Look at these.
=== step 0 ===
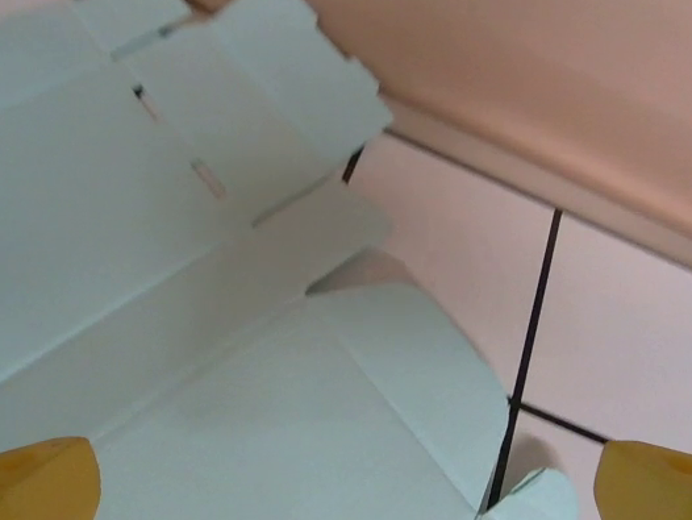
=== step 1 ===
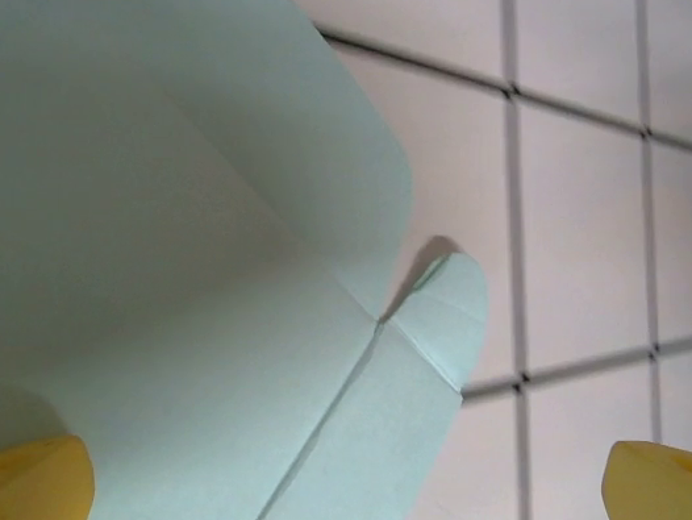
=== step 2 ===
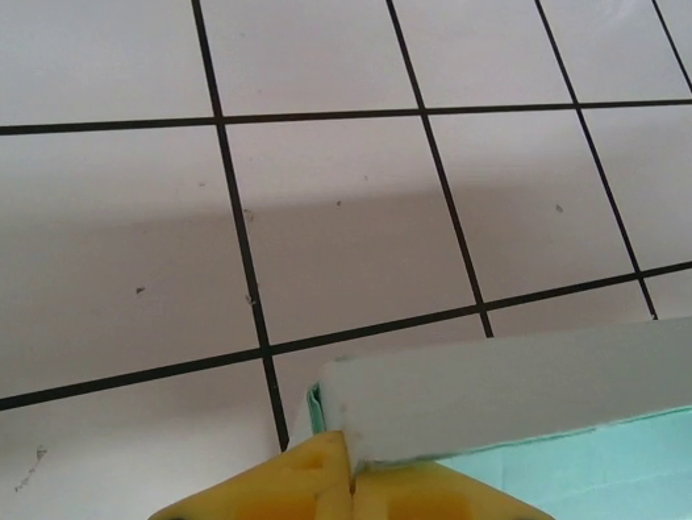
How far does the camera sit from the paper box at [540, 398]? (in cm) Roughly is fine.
About 10 cm

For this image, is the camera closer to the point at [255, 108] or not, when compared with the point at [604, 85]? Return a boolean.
True

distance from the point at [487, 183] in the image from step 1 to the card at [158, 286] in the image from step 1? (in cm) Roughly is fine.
About 11 cm

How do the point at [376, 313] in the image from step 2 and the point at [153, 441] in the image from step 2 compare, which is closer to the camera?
The point at [153, 441] in the image from step 2

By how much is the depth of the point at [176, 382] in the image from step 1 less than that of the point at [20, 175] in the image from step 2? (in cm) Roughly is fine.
8 cm

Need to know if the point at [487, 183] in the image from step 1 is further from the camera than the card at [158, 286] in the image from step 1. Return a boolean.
True

